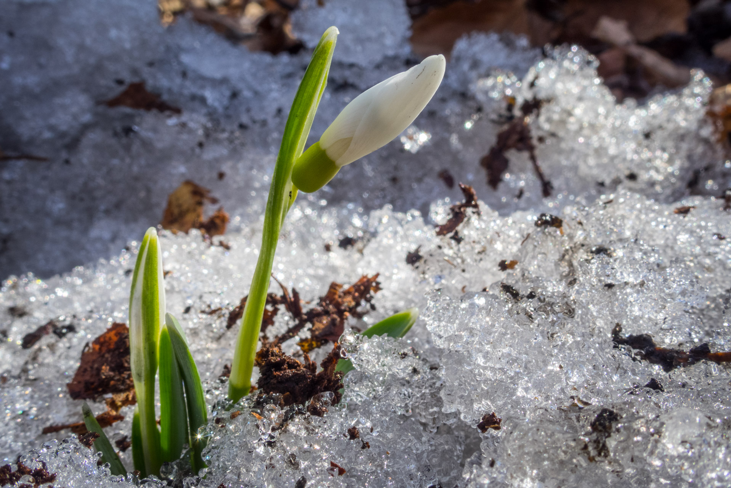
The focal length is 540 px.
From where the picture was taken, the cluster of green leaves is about 8.2 centimetres away.
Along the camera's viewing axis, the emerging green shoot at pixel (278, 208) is 7.6 centimetres out.
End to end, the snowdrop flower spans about 2.5 centimetres.
